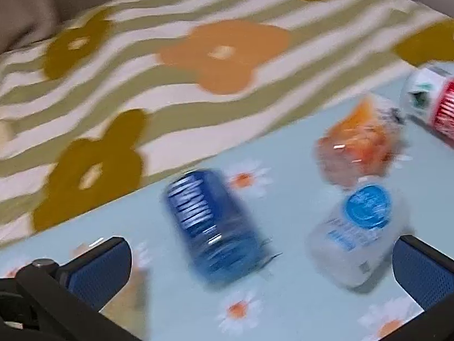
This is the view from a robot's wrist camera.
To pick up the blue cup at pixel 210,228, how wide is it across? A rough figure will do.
0.06 meters

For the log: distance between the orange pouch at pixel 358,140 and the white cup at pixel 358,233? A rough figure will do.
0.10 meters

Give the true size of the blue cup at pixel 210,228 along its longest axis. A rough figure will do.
0.10 meters

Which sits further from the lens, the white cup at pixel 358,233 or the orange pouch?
The orange pouch

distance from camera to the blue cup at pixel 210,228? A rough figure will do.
0.32 meters

